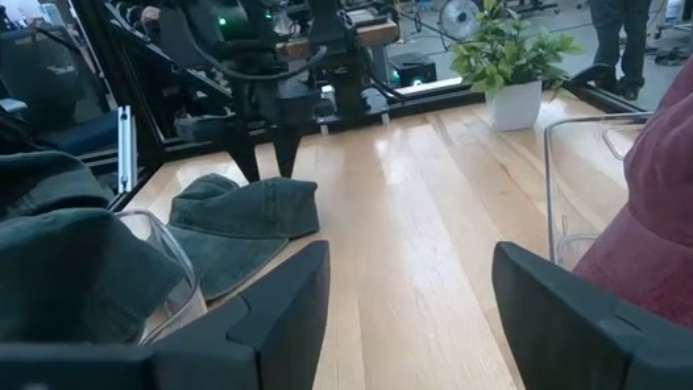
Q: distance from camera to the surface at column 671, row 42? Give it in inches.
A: About 113 inches from the camera.
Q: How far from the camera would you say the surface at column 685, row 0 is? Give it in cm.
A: The surface at column 685, row 0 sits about 296 centimeters away.
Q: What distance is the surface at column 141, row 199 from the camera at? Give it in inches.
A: 26 inches.
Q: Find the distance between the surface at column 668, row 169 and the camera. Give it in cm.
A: 19 centimeters or so.
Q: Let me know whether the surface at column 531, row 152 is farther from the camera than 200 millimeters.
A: yes
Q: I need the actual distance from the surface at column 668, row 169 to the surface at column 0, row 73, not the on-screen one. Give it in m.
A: They're about 3.61 meters apart.
